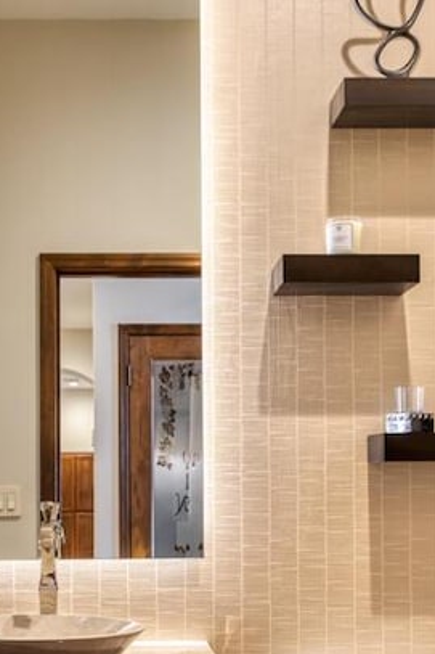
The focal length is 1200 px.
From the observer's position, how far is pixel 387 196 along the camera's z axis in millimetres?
2721

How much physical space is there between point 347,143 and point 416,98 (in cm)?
20

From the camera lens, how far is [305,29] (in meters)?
2.74

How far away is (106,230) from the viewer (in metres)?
2.68

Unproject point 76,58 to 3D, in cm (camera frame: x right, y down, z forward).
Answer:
(-32, -60, 271)

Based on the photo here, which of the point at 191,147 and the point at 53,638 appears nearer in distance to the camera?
the point at 53,638

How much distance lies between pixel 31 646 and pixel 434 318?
1.21 metres

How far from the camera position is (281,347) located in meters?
2.66

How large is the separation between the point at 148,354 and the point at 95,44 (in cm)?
71

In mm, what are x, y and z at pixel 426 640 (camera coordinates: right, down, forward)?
(457, 687, 2628)

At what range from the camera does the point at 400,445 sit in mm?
2522

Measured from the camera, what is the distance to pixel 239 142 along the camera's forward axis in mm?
2703

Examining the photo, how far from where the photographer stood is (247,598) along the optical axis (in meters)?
2.61

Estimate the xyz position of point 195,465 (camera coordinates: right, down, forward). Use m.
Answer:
(-0.05, 0.30, 2.63)

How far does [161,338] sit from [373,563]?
2.23 ft

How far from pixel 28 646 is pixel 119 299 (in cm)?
91

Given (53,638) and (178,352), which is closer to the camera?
(53,638)

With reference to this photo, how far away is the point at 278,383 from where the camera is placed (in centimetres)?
265

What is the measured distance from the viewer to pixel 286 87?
272cm

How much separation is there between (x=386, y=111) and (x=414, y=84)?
0.08 meters

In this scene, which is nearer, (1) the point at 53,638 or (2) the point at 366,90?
(1) the point at 53,638
